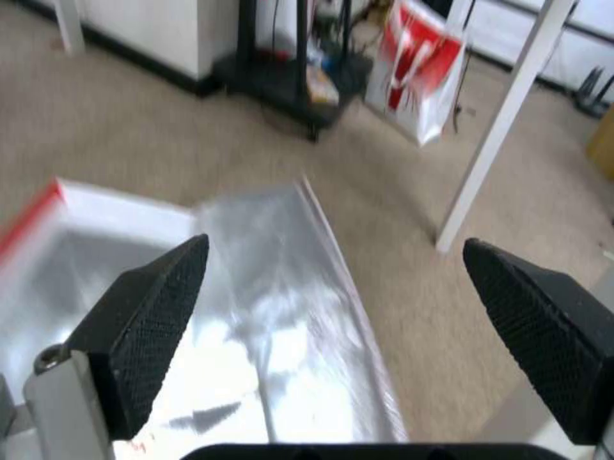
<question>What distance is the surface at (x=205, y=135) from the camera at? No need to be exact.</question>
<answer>Around 85 cm</answer>
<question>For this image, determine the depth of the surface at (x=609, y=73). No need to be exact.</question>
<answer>Around 212 cm</answer>
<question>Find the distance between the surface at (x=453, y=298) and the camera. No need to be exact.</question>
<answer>Around 66 cm</answer>
